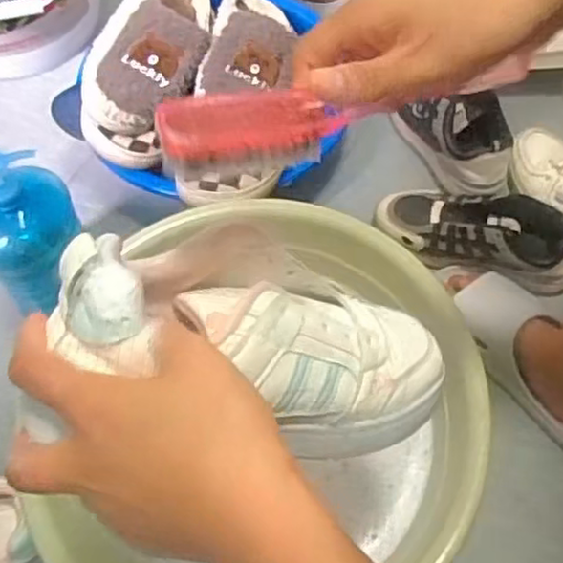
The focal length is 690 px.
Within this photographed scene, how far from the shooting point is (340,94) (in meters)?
0.30

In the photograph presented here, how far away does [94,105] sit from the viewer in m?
0.75

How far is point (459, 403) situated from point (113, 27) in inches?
22.10

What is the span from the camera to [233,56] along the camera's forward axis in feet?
2.49

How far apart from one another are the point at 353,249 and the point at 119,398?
430 mm

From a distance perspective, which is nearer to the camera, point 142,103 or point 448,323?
point 448,323

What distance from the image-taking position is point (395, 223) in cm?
81.5

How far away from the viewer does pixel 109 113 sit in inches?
29.24

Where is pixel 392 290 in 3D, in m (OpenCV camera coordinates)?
(0.110, 0.008, 0.679)

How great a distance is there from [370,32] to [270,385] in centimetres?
17.5

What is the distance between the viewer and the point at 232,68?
0.76 m

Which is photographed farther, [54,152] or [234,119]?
[54,152]

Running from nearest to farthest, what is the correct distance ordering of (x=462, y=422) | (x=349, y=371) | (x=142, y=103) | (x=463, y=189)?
(x=349, y=371) < (x=462, y=422) < (x=142, y=103) < (x=463, y=189)

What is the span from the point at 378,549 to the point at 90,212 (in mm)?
525

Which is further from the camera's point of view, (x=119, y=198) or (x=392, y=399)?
(x=119, y=198)

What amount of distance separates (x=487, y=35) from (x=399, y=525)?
1.512 ft

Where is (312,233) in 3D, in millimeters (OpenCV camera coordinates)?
(31, -49, 687)

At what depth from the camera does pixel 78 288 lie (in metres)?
0.30

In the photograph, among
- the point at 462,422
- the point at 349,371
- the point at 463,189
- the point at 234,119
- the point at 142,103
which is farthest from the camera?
the point at 463,189

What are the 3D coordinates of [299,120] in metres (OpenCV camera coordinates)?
(0.009, -0.076, 0.322)

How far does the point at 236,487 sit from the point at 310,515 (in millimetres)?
28

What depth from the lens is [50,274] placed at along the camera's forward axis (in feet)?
2.30

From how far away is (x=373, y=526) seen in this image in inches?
24.93
